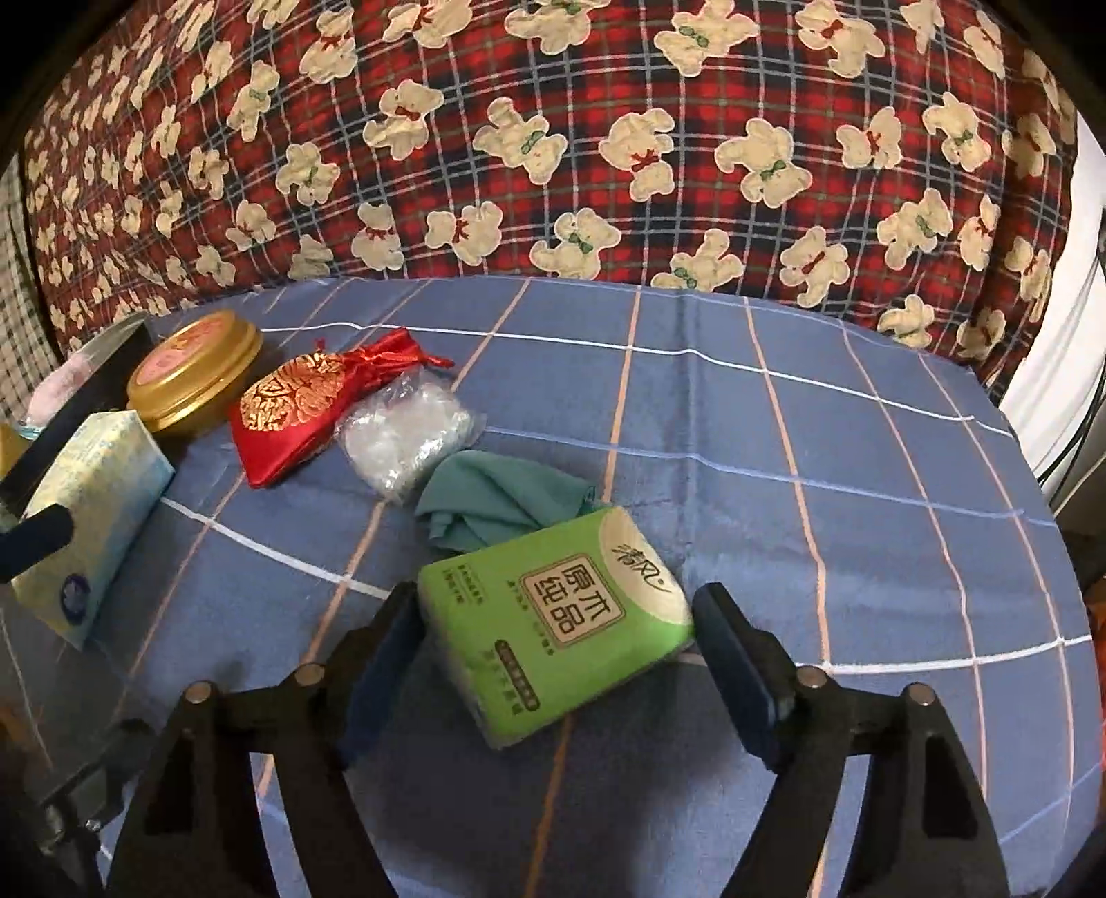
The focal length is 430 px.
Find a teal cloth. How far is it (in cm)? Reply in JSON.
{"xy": [482, 500], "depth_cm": 15.2}
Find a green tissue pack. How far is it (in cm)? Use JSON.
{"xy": [539, 622], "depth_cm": 10.1}
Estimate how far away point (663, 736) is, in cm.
10.8
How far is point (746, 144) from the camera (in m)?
0.218
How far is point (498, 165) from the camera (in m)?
0.268
